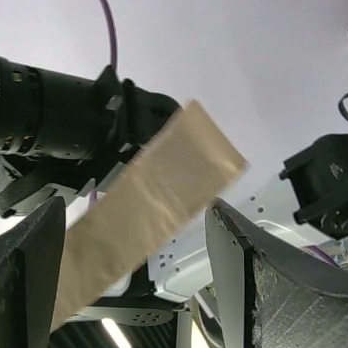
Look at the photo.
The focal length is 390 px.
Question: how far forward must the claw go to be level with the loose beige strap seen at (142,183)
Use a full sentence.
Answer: Measured along the approach axis, the fingertips are short of the loose beige strap seen at (142,183) by 0.9 centimeters.

